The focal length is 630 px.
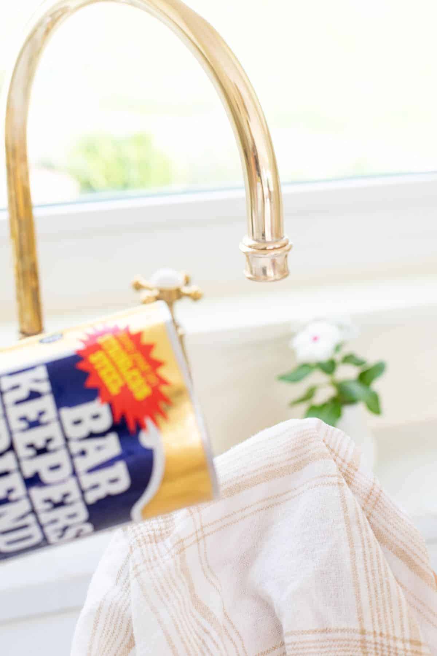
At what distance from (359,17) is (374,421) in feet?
1.97

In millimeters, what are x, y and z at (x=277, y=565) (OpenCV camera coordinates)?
(36, 144, 383)

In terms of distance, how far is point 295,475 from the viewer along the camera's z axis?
15.9 inches

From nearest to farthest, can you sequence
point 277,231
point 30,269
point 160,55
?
point 277,231 → point 30,269 → point 160,55

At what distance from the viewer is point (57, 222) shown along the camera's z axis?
91 centimetres

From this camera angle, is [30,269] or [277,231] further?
[30,269]

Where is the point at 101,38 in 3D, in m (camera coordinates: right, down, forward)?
(-0.16, -0.40, 0.87)

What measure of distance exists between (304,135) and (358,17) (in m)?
0.18

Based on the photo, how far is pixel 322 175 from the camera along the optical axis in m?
1.03

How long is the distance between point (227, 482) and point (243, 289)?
624mm

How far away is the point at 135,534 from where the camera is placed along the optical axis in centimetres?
40

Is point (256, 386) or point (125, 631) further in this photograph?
point (256, 386)

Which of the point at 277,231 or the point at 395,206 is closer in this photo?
the point at 277,231

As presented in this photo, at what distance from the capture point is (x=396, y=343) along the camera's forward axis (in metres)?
0.96

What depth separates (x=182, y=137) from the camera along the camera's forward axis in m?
0.98

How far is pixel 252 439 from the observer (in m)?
0.42

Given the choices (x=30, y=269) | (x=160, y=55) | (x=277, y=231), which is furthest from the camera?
(x=160, y=55)

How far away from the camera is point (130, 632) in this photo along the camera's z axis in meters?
0.38

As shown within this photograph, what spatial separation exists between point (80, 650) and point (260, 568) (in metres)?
0.12

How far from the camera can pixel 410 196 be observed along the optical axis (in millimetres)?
989

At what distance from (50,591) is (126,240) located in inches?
19.4

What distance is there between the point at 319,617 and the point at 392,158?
2.75 ft

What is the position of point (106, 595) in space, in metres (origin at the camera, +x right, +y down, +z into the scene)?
(-0.07, 0.16, 0.39)
